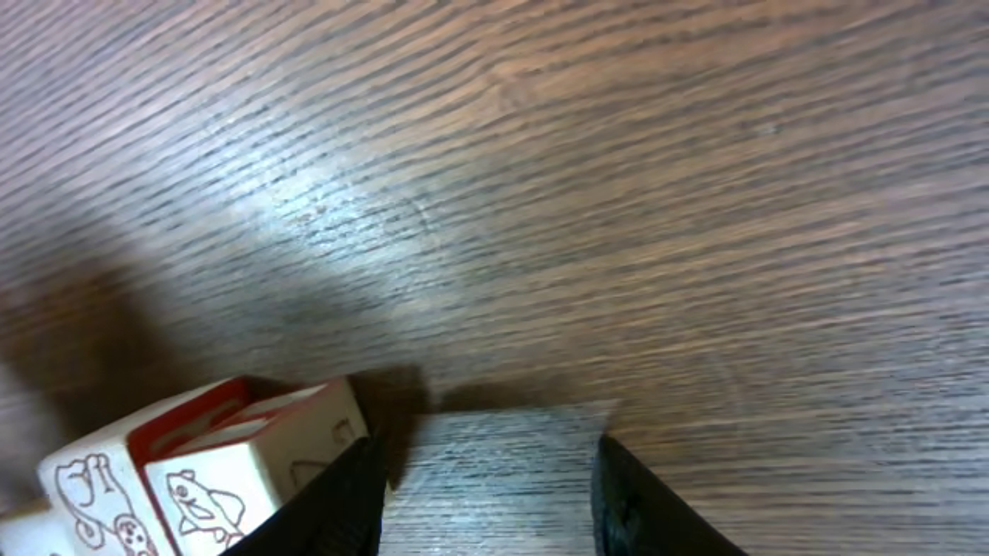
<question>Do we move right or left to line up with the red-topped end cube seen at [217, 462]? Tell me briefly.</question>
<answer>Left, judging by the image.</answer>
<question>Can you tell how far the red-topped end cube seen at [217, 462] is from the camera, in centimetres? Tell me briefly.</question>
<answer>Maybe 8.9 centimetres.</answer>
